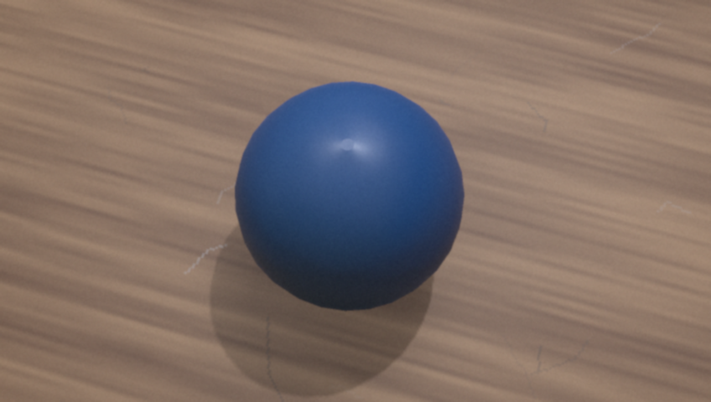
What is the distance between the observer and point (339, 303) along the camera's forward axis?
0.785 ft

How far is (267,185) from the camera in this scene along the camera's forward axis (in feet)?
0.753

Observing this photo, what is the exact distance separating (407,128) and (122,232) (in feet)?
0.305

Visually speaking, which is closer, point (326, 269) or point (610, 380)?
point (326, 269)

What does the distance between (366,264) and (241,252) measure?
0.059m

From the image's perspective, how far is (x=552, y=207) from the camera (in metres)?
0.280

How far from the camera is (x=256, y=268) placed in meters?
0.274

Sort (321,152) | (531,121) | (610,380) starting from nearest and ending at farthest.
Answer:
(321,152) → (610,380) → (531,121)

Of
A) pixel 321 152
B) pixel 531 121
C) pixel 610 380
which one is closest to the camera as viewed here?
pixel 321 152

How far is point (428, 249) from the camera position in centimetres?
23.3

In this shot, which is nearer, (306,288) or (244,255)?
(306,288)

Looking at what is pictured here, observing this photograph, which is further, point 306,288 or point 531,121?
point 531,121

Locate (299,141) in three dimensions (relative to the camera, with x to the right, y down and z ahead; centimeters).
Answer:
(-1.3, -1.3, 22.8)

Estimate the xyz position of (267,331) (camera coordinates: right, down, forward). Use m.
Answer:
(-0.023, 0.034, 0.267)

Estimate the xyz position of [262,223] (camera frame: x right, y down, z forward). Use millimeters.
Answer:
(-21, 5, 232)

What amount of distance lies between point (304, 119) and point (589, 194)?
94 mm

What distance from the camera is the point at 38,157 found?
288 mm

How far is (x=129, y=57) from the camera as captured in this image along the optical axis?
0.301 metres

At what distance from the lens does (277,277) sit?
9.43 inches

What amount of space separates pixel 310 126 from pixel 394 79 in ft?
0.242

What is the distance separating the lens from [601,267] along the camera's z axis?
0.895 feet

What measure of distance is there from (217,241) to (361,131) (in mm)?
69
